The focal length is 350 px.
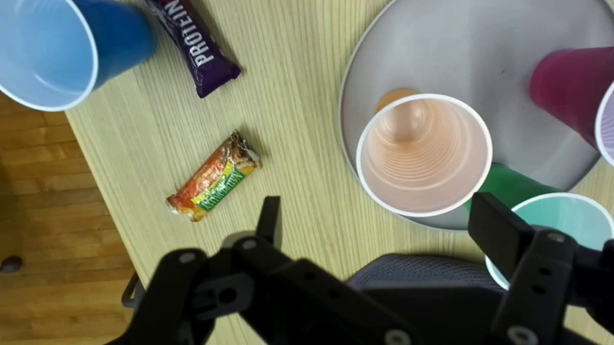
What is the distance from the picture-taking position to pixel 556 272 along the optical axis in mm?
91

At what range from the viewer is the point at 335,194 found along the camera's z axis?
39.9cm

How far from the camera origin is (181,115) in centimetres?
38.0

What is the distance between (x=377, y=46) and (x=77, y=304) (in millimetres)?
1802

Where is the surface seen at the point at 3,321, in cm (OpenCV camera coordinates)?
(-144.9, 70.5, 166.9)

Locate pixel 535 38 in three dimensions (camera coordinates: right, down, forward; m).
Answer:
(0.204, -0.122, 0.318)

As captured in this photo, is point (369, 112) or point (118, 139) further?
point (118, 139)

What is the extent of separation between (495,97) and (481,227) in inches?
9.43

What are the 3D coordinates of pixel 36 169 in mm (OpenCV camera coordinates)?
(-1023, -13, 1321)

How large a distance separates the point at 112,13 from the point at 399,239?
35.9 cm

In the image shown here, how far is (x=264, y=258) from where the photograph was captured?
0.108m

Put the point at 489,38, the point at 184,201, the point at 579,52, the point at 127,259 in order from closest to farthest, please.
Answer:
1. the point at 579,52
2. the point at 489,38
3. the point at 184,201
4. the point at 127,259

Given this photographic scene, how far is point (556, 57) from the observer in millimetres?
304

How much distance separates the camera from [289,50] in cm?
34.4

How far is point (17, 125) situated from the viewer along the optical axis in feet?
4.132

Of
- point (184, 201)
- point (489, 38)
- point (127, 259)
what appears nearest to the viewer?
point (489, 38)

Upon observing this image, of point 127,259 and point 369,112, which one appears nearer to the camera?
point 369,112

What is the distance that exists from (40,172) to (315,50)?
142.0 centimetres

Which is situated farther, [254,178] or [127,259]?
[127,259]

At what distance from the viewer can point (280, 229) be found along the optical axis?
146mm

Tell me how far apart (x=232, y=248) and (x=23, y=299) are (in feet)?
6.661

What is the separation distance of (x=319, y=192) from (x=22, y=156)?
1412 millimetres

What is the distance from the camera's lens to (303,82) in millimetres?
354
